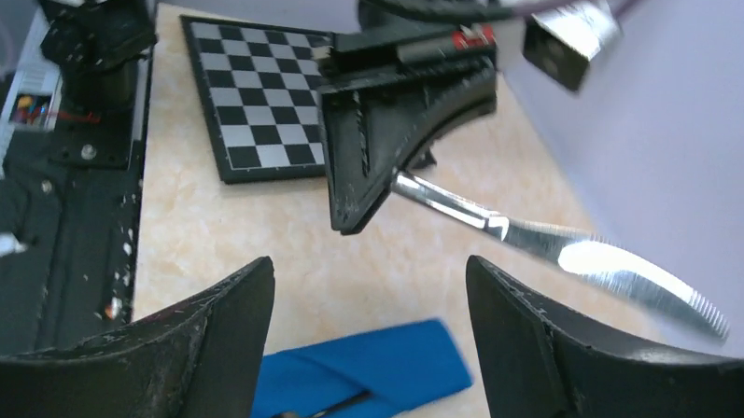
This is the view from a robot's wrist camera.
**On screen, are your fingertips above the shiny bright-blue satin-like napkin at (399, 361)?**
Yes

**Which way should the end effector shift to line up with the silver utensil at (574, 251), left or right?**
Right

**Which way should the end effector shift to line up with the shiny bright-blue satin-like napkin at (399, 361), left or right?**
Right

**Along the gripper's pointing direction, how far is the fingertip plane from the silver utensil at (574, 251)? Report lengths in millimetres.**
Around 32 millimeters

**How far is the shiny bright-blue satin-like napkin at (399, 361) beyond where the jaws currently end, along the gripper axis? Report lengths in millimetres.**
Around 66 millimeters

